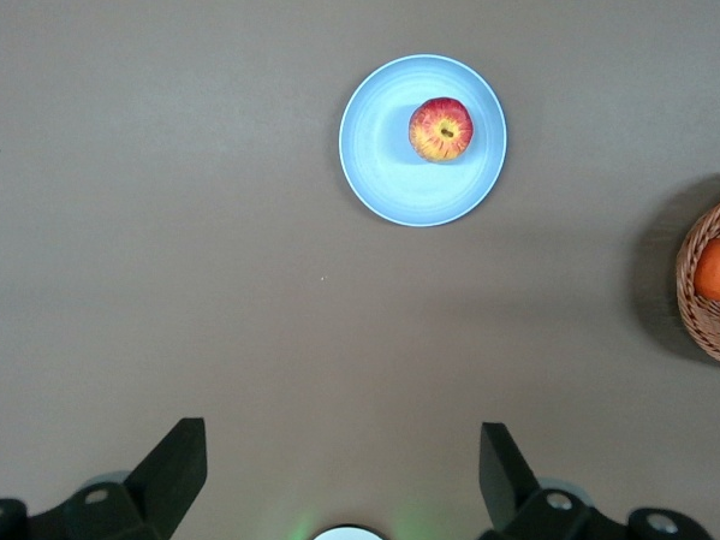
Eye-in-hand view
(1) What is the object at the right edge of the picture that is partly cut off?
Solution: It is a woven wicker basket with a round orange item inside.
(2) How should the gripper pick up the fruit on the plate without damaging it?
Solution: It should close gently around the fruit's sides and lift slowly so the skin doesn't bruise.
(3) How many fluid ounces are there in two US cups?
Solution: There are 16 US fluid ounces in two US cups.
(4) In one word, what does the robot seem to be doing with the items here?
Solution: Sorting
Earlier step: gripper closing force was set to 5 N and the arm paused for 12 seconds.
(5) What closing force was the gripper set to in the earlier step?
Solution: The gripper's closing force was set to 5 N.
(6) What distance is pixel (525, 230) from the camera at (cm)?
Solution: 59.3
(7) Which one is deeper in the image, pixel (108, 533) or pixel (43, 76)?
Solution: pixel (43, 76)
